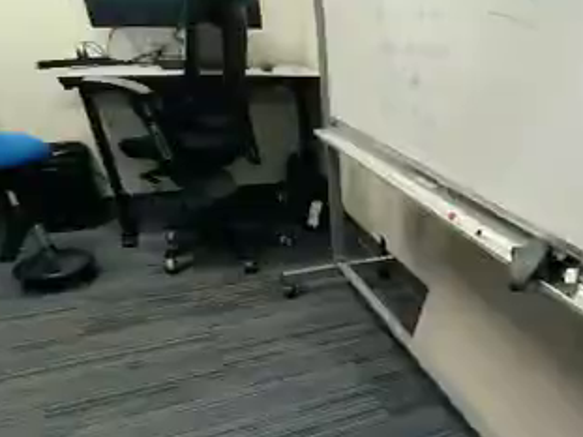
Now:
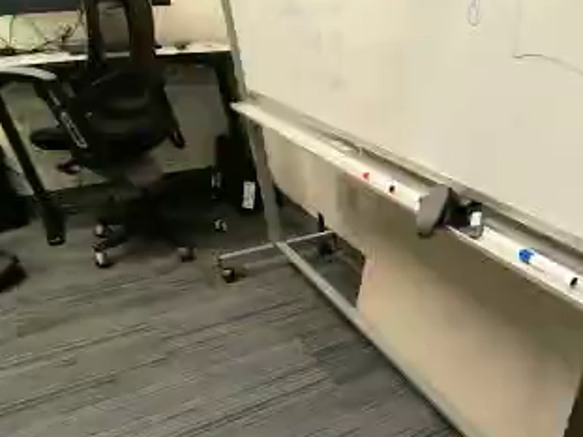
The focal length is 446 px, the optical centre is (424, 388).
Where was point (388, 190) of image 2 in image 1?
[475, 234]
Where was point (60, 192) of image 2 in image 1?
[138, 196]
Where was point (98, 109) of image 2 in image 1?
[184, 123]
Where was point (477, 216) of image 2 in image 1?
[572, 273]
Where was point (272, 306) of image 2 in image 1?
[330, 327]
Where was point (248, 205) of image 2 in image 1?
[312, 223]
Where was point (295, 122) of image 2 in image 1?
[378, 153]
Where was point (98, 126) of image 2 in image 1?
[182, 139]
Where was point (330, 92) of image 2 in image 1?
[421, 130]
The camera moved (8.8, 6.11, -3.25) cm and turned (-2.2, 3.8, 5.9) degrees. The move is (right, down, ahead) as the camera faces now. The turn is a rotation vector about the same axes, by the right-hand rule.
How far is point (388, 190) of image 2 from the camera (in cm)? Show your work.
In image 1: (475, 234)
Lens distortion: small
Corrected for the turn = (475, 234) rotated by (2.2, -3.8, -5.9) degrees = (429, 212)
Disparity in x = 429 - 388 = 41 px
Pixels from centre = 429 - 424 = 5 px
Depth = (focal length · move right - pixels from centre · move ahead) / disparity = (446 · 8.8 - 5 · (-3.25)) / 41 = (3924.8 - (-16.25)) / 41 = 3941.05 / 41 = 96.1 cm
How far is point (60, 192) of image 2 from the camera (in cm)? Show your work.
In image 1: (138, 196)
Lens distortion: small
Corrected for the turn = (138, 196) rotated by (2.2, -3.8, -5.9) degrees = (68, 200)
Disparity in x = 68 - 60 = 8 px, too small to triangulate
Depth ≈ 261.4 cm
